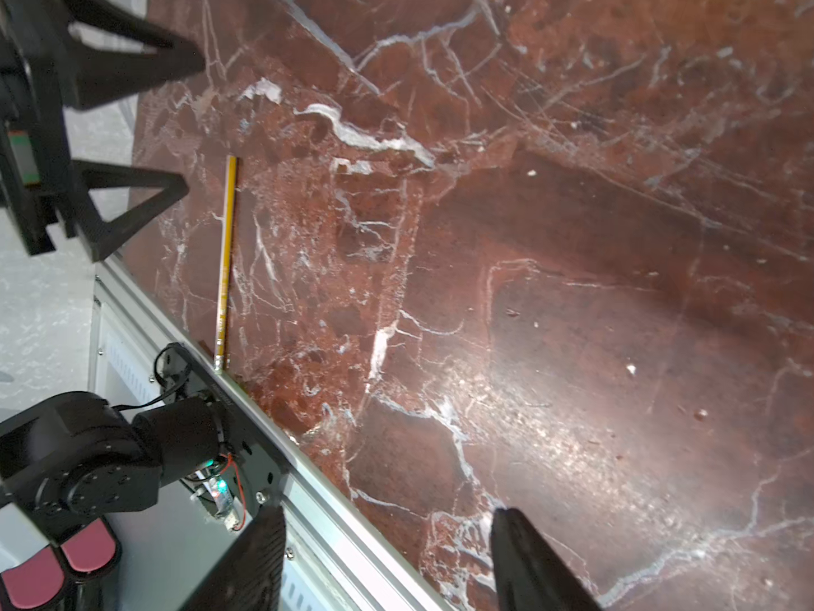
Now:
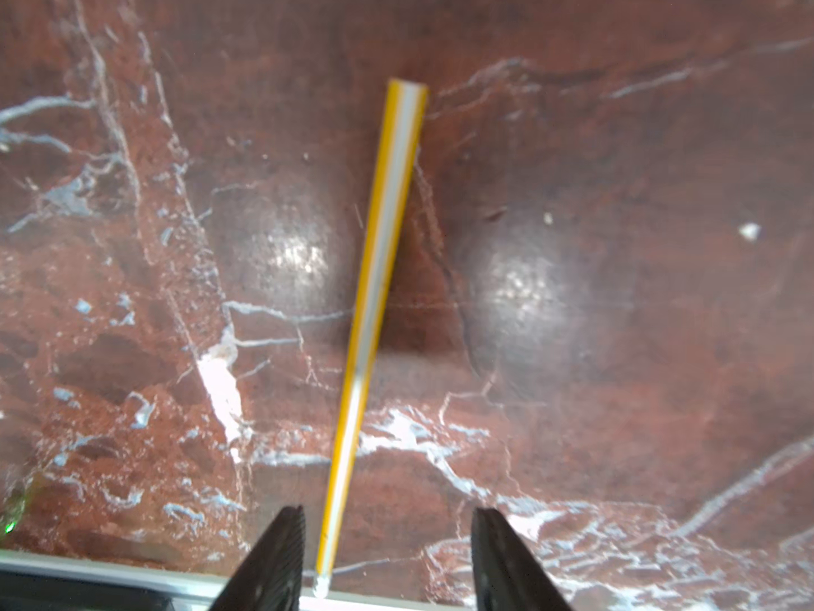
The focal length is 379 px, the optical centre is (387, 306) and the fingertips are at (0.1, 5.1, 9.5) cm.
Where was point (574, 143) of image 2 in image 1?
[550, 297]
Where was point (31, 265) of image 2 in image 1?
[345, 269]
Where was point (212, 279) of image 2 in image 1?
[400, 298]
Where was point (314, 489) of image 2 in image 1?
[392, 429]
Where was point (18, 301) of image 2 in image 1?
[333, 280]
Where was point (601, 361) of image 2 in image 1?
[554, 413]
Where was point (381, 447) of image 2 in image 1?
[433, 417]
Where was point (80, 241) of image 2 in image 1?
[365, 267]
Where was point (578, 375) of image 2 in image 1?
[541, 416]
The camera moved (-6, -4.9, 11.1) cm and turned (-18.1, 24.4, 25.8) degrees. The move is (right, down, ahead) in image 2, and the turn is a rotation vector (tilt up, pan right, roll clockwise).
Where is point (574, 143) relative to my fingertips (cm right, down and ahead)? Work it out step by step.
In image 1: (550, 297)
Lens distortion: small
With the camera's turn undone = (550, 297) rotated by (18.1, -24.4, -25.8) degrees = (342, 144)
Shift in x = 342 − 574 = -232 px
Pixels from centre = 342 − 387 = -45 px
Depth = (focal length × move right − pixels from centre × move ahead) / shift = (379 × (-6) − (-45) × 11.1) / (-232) = (-2274 − (-499.5)) / (-232) = -1774.5 / (-232) = 7.6 cm
Right of the camera ≈ 3.8 cm
Down from the camera ≈ -3.1 cm
Offset = (right, down, depth) − fingertips = (3.8, -3.1, 7.6) − (0.1, 5.1, 9.5) = (3.7, -8.2, -1.9) cm
Would closing now pinch that exact spot? no
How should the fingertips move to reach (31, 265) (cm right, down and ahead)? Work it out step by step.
In image 1: (345, 269)
Lens distortion: small, but non-square pixels can throw off triangulation
Depth by eye ≈ 9.9 cm
Right of the camera = (x − centre x) × depth / focal length = (31 − 387) × 9.9 / 379 = -9.3 cm
Down from the camera = (y − centre y) × depth / focal length = (265 − 306) × 9.9 / 379 = -1.1 cm
Offset = (right, down, depth) − fingertips = (-9.3, -1.1, 9.9) − (0.1, 5.1, 9.5) = (-9.4, -6.2, 0.4) cm
Would closing now pinch that exact spot? no
